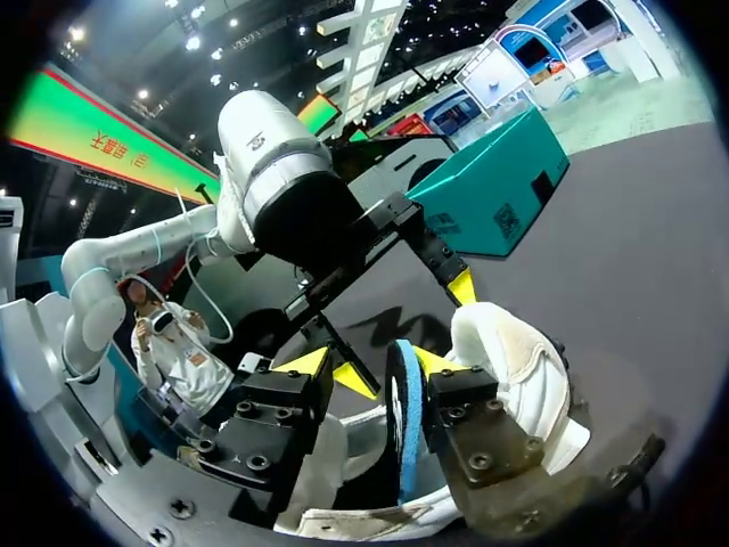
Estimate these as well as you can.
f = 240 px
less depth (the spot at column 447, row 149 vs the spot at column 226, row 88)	The spot at column 447, row 149.
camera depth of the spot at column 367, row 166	2.5 m.
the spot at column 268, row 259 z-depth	2.4 m.
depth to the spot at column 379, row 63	5.8 m.
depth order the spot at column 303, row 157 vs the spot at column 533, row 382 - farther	The spot at column 303, row 157.
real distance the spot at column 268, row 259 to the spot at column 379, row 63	7.4 m.
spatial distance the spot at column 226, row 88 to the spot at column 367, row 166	4.7 m.
